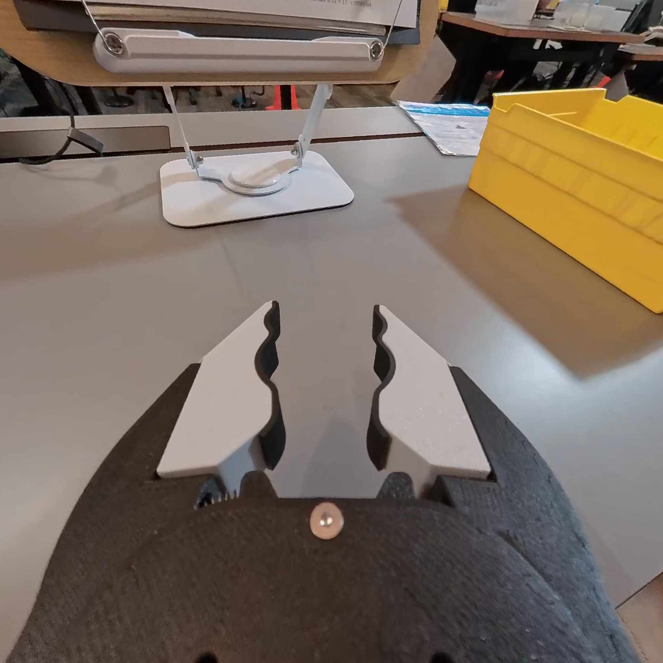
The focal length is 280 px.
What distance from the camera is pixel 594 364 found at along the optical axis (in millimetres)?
224

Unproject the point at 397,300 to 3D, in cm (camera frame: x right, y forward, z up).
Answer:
(6.0, 25.4, 2.9)

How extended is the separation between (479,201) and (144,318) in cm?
42.2

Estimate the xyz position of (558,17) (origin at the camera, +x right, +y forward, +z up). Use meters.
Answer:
(1.577, 1.929, 2.180)

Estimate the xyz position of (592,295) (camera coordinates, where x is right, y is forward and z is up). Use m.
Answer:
(0.259, 0.276, 0.036)

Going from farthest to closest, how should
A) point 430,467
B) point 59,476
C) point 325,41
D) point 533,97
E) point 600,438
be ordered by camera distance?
point 533,97, point 325,41, point 600,438, point 59,476, point 430,467

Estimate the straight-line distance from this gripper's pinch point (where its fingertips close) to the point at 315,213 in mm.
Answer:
223

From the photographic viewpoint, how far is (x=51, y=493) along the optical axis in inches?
5.80

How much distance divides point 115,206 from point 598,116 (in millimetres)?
622

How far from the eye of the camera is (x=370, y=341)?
224mm

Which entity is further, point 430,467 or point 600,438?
point 600,438

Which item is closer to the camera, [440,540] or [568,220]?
[440,540]

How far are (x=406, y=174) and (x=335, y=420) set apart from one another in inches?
15.39

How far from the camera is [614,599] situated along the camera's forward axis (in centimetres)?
13.7

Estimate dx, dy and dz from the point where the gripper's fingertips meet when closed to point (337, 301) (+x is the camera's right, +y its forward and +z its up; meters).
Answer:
(0.005, 0.095, 0.012)

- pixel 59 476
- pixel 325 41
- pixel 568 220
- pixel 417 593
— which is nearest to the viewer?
pixel 417 593

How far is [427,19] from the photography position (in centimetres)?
24.8

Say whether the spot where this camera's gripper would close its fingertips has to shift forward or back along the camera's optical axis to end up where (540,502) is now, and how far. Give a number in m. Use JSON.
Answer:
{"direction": "back", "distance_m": 0.096}

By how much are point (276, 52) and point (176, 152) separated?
0.28 metres

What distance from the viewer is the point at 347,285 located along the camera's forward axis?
10.29 inches

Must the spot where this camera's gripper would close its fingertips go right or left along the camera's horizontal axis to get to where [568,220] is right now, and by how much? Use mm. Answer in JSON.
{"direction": "right", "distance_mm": 251}

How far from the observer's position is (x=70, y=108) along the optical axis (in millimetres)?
1669

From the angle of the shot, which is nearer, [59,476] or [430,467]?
[430,467]

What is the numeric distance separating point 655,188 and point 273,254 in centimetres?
33.1

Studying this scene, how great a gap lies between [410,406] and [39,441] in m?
0.21

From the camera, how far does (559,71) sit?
218.6 centimetres

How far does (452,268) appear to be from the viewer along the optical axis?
28.7cm
